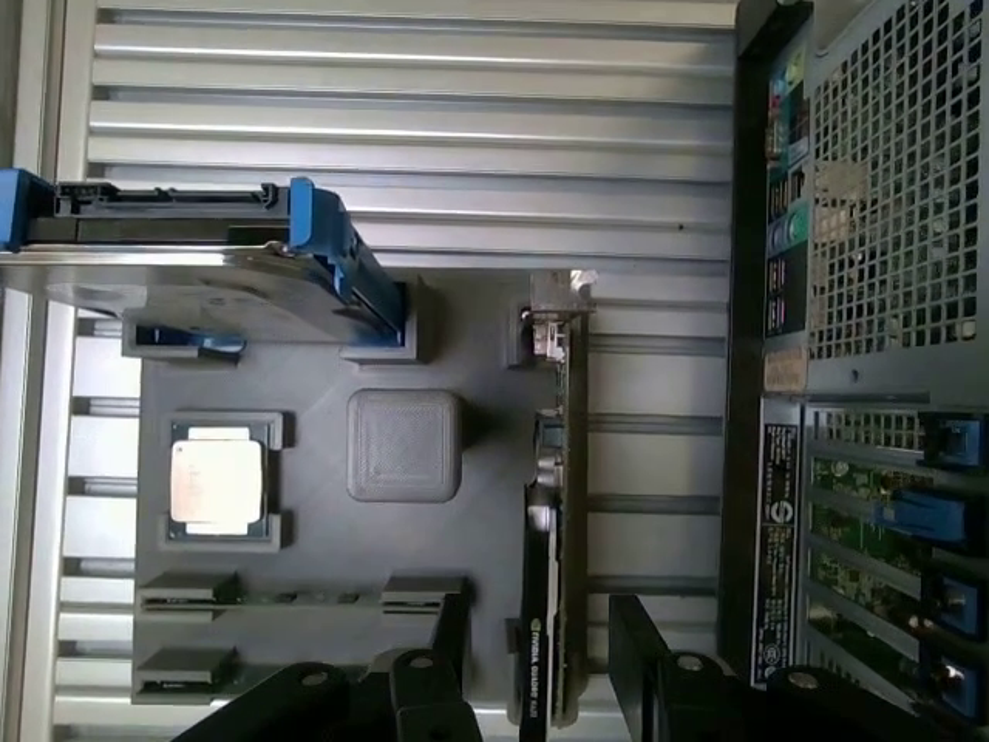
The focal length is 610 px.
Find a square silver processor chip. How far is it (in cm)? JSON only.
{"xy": [218, 475], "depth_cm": 27.2}
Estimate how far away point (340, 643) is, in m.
0.275
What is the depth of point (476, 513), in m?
0.288
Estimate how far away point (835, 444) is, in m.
0.252
